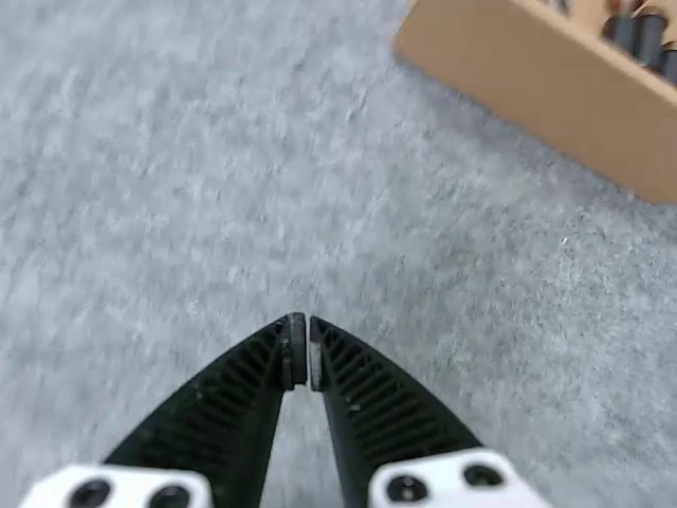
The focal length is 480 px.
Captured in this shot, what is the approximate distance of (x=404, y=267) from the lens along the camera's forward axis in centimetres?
21.8

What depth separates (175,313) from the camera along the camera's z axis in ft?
0.629

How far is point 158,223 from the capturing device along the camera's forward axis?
19.7 cm

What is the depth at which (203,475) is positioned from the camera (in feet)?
0.261

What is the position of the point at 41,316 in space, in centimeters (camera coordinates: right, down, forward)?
(-10.7, 2.6, 18.2)

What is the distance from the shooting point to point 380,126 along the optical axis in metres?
0.230

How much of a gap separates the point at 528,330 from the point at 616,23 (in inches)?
6.67

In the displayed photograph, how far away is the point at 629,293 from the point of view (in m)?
0.245

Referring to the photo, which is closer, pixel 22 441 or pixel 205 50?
pixel 22 441

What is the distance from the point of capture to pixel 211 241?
20.0cm

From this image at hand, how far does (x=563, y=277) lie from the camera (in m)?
0.238

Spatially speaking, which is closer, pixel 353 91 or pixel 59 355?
pixel 59 355

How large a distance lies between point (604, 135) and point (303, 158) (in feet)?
0.455

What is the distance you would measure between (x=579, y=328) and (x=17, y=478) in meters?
0.245

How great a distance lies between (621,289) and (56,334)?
0.849 ft

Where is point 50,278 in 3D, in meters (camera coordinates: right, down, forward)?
(-0.105, 0.012, 0.186)
